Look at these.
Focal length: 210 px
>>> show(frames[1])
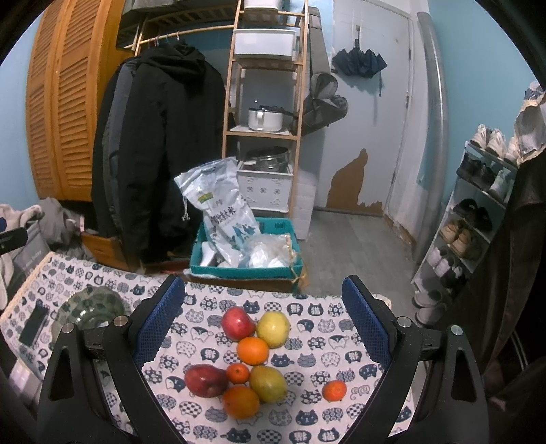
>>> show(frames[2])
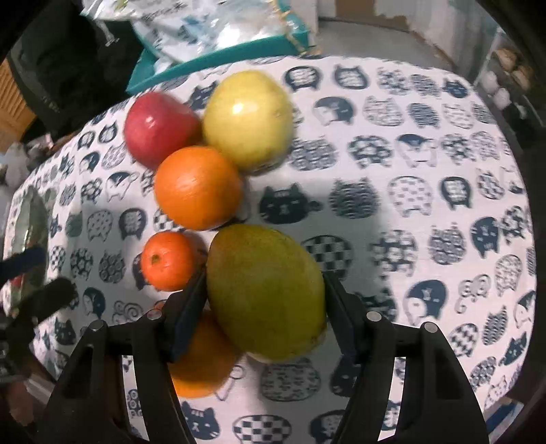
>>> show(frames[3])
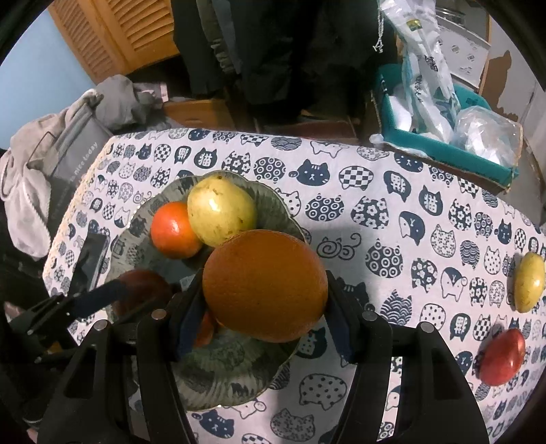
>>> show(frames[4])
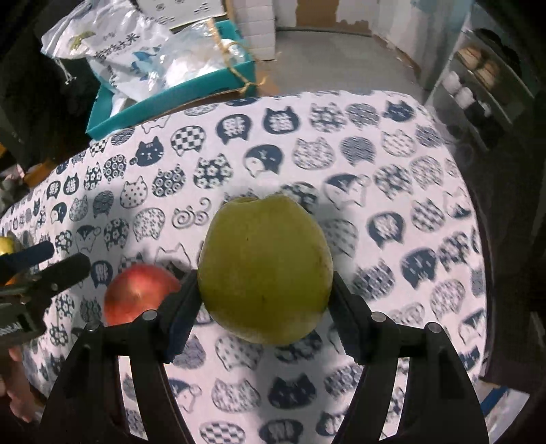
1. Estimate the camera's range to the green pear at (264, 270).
3.1 inches.
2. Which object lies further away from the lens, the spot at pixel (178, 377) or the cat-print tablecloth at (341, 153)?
The cat-print tablecloth at (341, 153).
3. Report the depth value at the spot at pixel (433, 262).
5.9 inches.
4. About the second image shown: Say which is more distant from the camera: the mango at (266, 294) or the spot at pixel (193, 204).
The spot at pixel (193, 204).
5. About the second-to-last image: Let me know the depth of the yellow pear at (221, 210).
6.9 inches.
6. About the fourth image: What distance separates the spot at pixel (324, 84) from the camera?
29.6 inches.
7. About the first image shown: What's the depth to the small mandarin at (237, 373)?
12.2 inches.
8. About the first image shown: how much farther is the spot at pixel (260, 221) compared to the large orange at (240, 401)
23.7 inches.
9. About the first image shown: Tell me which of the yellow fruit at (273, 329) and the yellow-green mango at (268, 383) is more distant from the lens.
The yellow fruit.
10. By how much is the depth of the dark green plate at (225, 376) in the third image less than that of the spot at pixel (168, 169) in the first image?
19.0 inches.
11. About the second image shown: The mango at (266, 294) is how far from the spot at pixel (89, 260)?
8.4 inches.
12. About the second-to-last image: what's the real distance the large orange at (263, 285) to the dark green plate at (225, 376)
6.6 inches.
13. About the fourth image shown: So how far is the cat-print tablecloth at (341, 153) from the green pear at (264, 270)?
6.8 inches.
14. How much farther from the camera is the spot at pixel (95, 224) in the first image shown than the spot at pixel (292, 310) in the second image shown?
32.9 inches.
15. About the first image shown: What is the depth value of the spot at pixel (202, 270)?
24.1 inches.
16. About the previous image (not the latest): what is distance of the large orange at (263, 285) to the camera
3.3 inches.
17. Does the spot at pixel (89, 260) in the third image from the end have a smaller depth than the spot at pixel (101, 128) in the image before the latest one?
Yes.
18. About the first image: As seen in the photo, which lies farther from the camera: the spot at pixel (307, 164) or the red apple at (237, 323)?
The spot at pixel (307, 164).
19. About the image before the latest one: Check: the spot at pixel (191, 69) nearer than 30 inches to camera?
Yes.
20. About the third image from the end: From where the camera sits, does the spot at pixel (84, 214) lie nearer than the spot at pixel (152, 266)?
No.
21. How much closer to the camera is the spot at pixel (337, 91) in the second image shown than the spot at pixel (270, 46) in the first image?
15.1 inches.
